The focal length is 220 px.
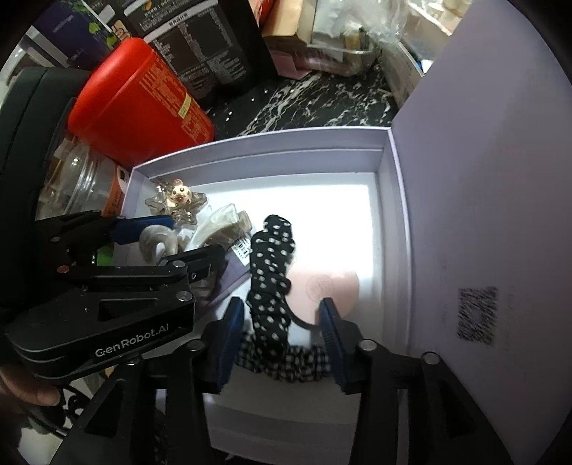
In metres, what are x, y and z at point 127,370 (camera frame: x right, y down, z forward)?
(-0.056, 0.046, 0.056)

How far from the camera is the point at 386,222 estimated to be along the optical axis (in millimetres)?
147

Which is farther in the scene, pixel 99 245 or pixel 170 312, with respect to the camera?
pixel 99 245

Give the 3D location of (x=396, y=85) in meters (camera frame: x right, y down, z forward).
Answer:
(0.118, -0.163, 0.160)

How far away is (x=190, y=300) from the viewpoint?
82 millimetres

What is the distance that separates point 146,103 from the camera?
0.397 ft

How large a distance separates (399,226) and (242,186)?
136mm

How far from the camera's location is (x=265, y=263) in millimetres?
138

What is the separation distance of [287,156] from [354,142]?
0.052 m

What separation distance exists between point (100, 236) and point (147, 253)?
0.131 feet

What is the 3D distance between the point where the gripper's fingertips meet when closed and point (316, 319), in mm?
26

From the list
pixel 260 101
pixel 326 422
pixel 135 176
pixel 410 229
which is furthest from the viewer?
pixel 260 101

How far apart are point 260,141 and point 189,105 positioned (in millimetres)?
94

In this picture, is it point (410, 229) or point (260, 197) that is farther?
point (260, 197)

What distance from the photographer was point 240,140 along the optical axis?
5.60 inches

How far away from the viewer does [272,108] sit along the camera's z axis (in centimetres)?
21.1

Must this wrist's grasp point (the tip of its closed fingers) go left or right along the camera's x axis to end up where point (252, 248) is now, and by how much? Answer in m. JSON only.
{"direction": "left", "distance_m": 0.021}

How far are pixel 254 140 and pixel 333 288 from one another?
0.376 feet

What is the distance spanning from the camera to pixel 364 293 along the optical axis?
0.151m

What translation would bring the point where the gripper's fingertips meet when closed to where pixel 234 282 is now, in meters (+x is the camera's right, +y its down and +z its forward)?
(-0.037, -0.008, 0.034)

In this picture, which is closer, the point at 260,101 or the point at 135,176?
the point at 135,176

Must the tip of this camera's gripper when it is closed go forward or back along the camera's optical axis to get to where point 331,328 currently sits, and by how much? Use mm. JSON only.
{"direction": "back", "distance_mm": 35}

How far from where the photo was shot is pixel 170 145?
0.169m

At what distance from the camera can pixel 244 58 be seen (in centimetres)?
18.1

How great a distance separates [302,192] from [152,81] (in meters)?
0.158

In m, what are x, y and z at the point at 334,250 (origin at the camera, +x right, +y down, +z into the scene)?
(0.040, 0.005, 0.162)

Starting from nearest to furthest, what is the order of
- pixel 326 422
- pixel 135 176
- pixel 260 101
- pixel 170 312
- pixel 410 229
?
pixel 170 312
pixel 410 229
pixel 326 422
pixel 135 176
pixel 260 101
